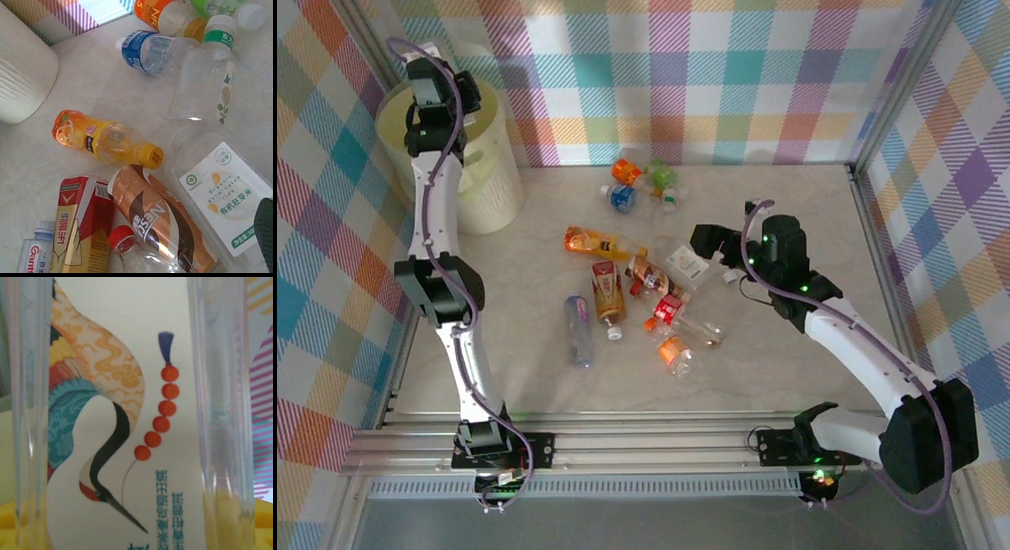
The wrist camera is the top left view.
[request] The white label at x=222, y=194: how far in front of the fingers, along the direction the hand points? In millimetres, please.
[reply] around 130 millimetres
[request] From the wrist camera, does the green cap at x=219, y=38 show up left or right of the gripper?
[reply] right
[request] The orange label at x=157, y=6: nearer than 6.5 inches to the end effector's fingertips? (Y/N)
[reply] N
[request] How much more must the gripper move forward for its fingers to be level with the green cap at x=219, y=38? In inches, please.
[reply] around 11.6 inches
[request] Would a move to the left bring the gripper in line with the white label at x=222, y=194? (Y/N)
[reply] N
